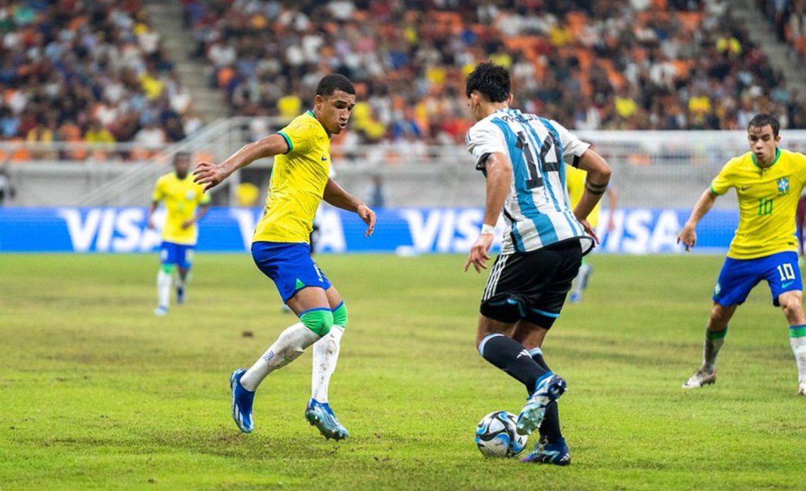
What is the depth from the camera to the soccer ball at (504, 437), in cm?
1575.8
